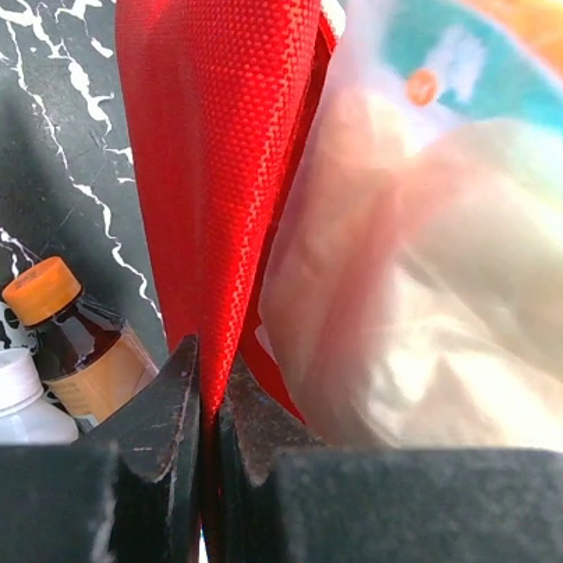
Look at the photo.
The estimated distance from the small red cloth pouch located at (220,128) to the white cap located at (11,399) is 0.163 m.
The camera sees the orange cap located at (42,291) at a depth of 0.218 m.
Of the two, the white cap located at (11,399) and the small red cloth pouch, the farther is the white cap.
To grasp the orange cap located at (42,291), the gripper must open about 0.027 m.
